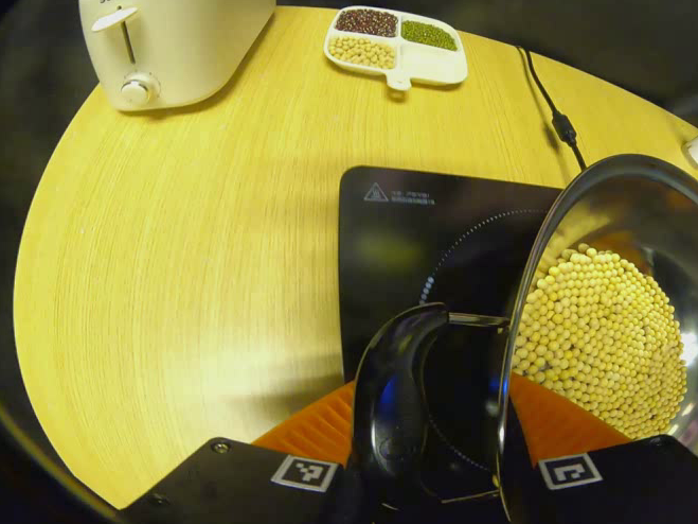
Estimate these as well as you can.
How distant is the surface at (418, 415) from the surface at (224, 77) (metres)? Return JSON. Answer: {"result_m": 0.287}
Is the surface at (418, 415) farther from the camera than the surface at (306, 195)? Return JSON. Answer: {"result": false}
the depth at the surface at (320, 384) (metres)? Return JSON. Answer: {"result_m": 0.192}
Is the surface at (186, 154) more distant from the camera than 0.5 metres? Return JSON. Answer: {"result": false}
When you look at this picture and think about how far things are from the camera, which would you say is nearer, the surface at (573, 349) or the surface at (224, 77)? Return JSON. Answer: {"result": "surface at (573, 349)"}
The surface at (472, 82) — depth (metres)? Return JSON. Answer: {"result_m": 0.281}
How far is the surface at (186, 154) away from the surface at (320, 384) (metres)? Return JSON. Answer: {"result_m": 0.198}
